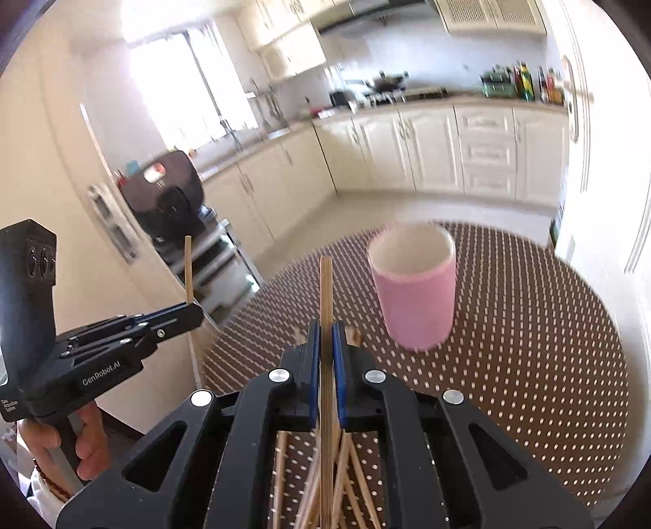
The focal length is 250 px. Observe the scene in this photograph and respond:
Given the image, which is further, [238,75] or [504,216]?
[238,75]

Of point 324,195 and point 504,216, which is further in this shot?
point 324,195

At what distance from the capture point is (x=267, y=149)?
1.662 m

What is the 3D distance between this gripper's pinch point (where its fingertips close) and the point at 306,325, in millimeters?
197

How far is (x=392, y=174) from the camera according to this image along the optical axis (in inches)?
73.74

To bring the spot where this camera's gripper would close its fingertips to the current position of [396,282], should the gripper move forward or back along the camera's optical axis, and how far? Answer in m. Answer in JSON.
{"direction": "forward", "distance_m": 0.063}

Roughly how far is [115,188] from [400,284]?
15.94 inches

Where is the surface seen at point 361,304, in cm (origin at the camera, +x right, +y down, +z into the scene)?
(4.8, 4.9, 31.9)

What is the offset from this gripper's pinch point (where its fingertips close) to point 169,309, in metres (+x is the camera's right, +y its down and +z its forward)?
(-0.097, -0.010, 0.005)

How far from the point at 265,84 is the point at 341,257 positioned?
255.1 cm

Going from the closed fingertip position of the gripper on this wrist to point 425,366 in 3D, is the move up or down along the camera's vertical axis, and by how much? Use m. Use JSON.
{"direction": "down", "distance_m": 0.063}

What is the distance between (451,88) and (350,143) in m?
1.007

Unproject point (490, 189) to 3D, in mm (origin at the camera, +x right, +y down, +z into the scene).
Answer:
(1164, -540, 1429)

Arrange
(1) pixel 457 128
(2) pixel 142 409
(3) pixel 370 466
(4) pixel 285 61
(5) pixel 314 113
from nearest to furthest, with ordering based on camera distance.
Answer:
1. (3) pixel 370 466
2. (2) pixel 142 409
3. (1) pixel 457 128
4. (4) pixel 285 61
5. (5) pixel 314 113

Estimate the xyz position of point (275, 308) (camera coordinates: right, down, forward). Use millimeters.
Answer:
(-72, 62, 367)

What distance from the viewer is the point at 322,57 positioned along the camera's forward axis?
5.359 feet

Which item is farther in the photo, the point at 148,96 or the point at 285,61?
the point at 285,61

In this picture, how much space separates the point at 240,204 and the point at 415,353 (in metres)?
1.575

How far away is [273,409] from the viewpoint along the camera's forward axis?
0.066 metres

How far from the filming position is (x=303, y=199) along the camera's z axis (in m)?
2.031

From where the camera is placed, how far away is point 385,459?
0.162 feet

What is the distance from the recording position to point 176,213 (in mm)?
725

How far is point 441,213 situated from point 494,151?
1.955 ft

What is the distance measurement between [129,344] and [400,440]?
4.54 inches

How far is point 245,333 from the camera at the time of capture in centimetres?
34.4

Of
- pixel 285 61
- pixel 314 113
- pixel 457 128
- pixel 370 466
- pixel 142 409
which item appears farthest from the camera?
pixel 314 113

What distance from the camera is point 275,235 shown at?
73.63 inches
